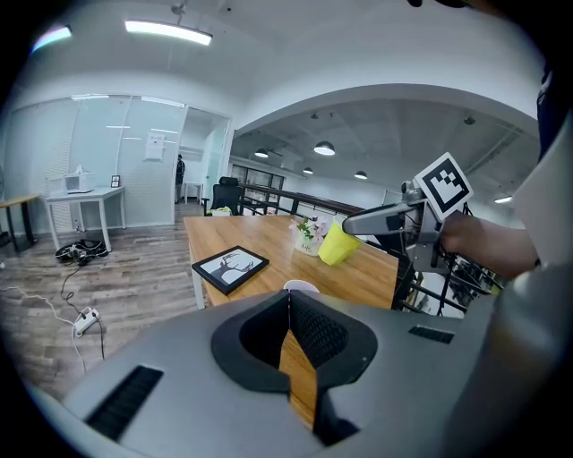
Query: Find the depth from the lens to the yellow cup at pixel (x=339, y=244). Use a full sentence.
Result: Looking through the camera, the yellow cup at pixel (x=339, y=244) is about 0.22 metres away.
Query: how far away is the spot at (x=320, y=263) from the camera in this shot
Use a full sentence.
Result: The camera is separated from the spot at (x=320, y=263) by 0.56 metres.
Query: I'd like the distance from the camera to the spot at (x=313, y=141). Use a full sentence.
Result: The spot at (x=313, y=141) appears at a camera distance of 4.63 metres.
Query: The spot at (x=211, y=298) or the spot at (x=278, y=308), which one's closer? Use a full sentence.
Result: The nearer to the camera, of the spot at (x=278, y=308) and the spot at (x=211, y=298), is the spot at (x=278, y=308).
